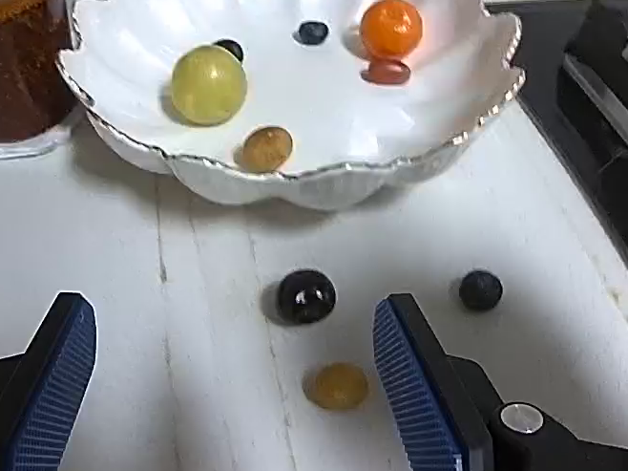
Input: To touch the small amber fruit near column 335, row 385, would the camera have to travel farther than the red date is from it?
Output: No
Input: In a mirrored, selfie-style preview of this shot, which way from the red date is the blueberry: right or left?
Output: Left
Input: A robot must accept the correct claim about distance to the camera. Which does it accept: the small amber fruit near column 335, row 385 is nearer or the red date is nearer?
Output: The small amber fruit is nearer
Input: Two claims: the blueberry is to the left of the small amber fruit near column 335, row 385, or the blueberry is to the right of the small amber fruit near column 335, row 385, from the camera's view. Which direction appears in the true claim: left or right?
Output: Right
Input: If the photo were flipped upside down, which of the small amber fruit near column 335, row 385 or the blueberry would end up nearer the top edge?
Output: The small amber fruit
